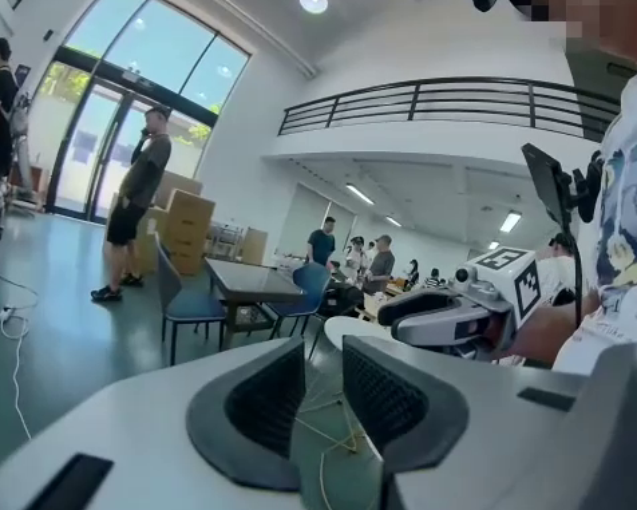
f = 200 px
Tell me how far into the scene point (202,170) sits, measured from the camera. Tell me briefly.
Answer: That's 11.7 feet.
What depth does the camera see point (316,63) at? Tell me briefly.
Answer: The depth is 12.2 feet.
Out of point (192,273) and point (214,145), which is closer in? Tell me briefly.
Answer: Point (192,273) is the nearer one.
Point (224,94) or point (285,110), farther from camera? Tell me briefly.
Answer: Farther: point (285,110)
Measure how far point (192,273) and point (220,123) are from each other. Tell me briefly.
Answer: Around 10.0 feet.
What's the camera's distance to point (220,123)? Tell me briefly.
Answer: It's about 11.3 feet away.
